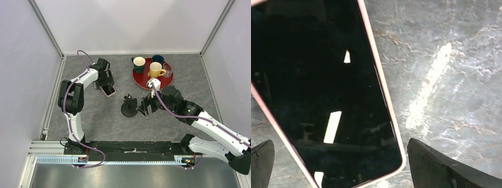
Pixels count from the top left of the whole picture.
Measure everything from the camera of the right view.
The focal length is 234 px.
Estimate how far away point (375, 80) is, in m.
0.15
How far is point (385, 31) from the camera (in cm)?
14.0
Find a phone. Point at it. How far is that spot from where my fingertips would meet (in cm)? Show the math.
Where the fingertips would meet: at (340, 146), depth ≈ 14.9 cm
Phone: at (313, 83), depth ≈ 14.0 cm
Forward = object depth - fingertip depth = 14.0 - 14.9 = -0.9 cm
Right of the fingertips ≈ -1.6 cm
Down from the fingertips ≈ -3.9 cm
Total distance = sqrt(forward^2 + right^2 + down^2) = sqrt((-0.9)^2 + (-1.6)^2 + (-3.9)^2) = 4.3 cm
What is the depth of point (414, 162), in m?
0.14
